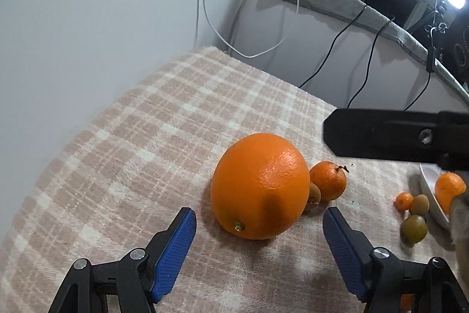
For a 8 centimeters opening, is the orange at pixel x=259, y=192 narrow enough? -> Yes
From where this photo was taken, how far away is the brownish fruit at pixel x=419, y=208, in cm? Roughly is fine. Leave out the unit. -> 20
